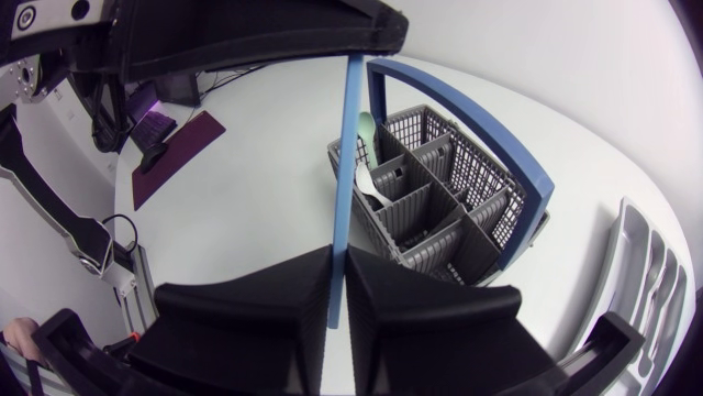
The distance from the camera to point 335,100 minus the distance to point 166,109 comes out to -35.0 centimeters.
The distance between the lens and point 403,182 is 28.8 centimeters.
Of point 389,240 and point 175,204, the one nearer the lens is point 389,240.
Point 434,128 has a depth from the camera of 31.2 centimeters.
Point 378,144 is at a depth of 31.9 centimeters.
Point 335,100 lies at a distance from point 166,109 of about 90.1 centimeters.
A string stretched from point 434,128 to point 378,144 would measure 8.0 centimeters.
